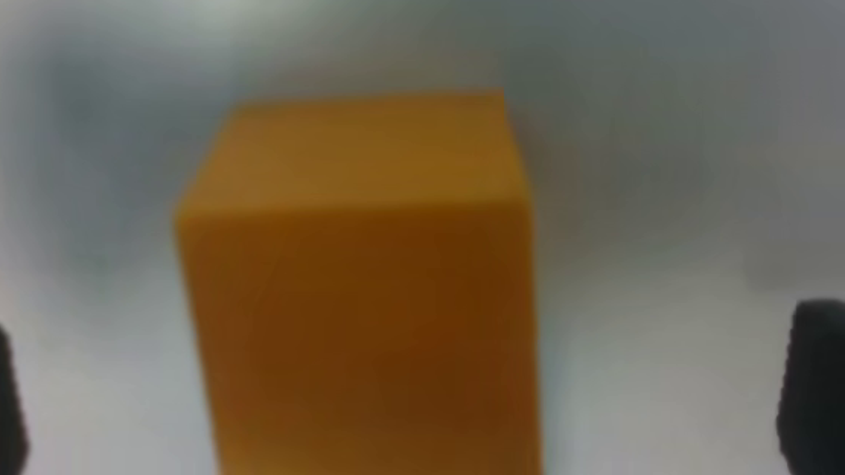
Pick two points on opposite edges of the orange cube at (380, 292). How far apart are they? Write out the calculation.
Actual size ≈ 4.5 cm
Opposite edges: (189, 300), (533, 287)
Apparent size = √((533 - 189)² + (300 - 287)²) = 344 px
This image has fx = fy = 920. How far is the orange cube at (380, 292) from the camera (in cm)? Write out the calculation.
Depth = focal length · actual size / apparent size = 920 · 4.5 / 344 = 12.0 cm
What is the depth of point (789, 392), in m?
0.119
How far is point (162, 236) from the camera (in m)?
0.165
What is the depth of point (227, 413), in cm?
12.7
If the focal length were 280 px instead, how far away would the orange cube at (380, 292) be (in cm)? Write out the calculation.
Depth = focal length · actual size / apparent size = 280 · 4.5 / 344 = 3.7 cm
